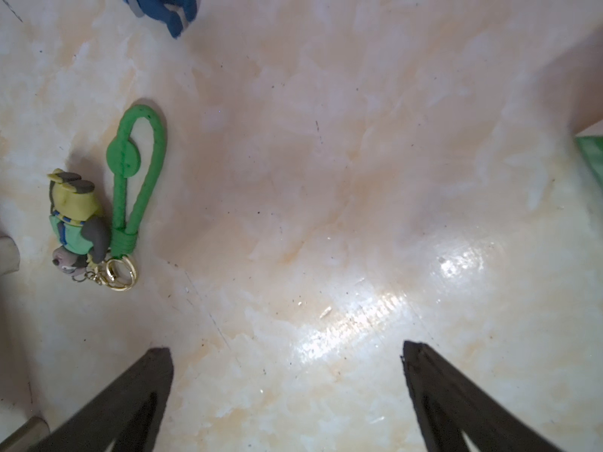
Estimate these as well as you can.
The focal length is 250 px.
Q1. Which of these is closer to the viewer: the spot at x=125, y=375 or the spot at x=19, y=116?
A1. The spot at x=125, y=375

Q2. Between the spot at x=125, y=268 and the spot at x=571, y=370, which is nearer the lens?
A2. The spot at x=571, y=370

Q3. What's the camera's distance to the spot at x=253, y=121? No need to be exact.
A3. Roughly 14 cm

